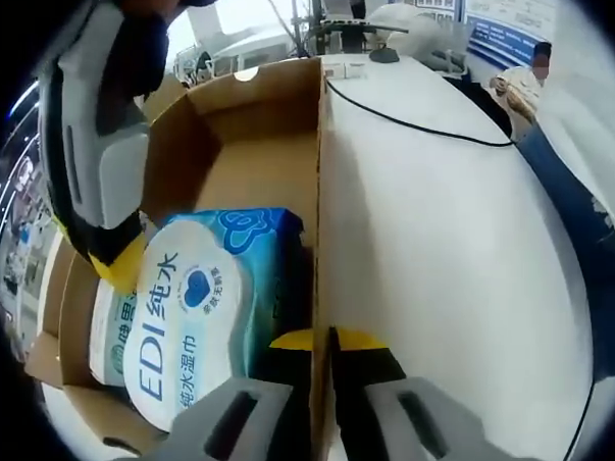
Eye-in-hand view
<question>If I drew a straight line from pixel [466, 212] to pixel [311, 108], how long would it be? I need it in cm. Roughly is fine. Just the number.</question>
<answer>18</answer>
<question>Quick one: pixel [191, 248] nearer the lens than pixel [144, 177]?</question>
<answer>Yes.</answer>
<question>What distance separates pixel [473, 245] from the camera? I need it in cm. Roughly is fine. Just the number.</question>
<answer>13</answer>
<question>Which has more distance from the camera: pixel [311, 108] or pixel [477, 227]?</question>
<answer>pixel [311, 108]</answer>
